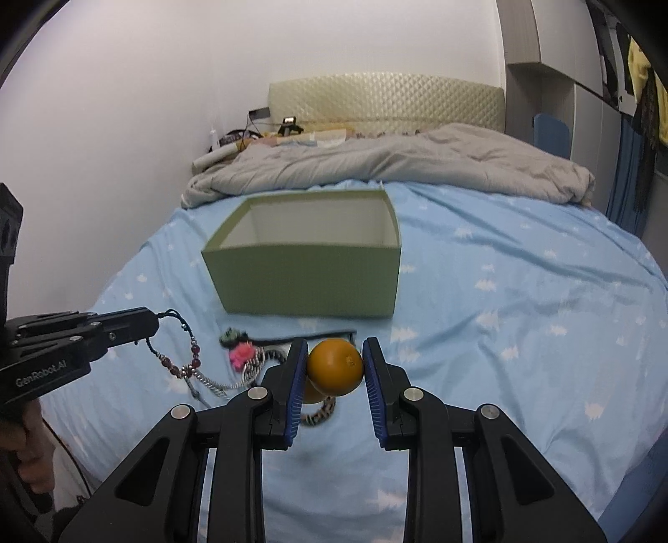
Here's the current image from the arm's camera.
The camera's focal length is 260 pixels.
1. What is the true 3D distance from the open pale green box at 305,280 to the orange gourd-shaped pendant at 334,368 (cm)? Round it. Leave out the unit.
20
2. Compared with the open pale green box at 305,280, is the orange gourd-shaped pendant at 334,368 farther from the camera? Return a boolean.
False
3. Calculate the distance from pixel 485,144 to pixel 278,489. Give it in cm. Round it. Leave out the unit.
129
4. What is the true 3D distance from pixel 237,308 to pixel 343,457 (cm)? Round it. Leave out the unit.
24
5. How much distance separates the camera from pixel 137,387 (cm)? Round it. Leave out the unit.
24
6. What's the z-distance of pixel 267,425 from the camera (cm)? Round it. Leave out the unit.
7
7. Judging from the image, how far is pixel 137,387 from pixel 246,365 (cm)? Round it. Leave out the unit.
16
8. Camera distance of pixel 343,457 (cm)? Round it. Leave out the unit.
18
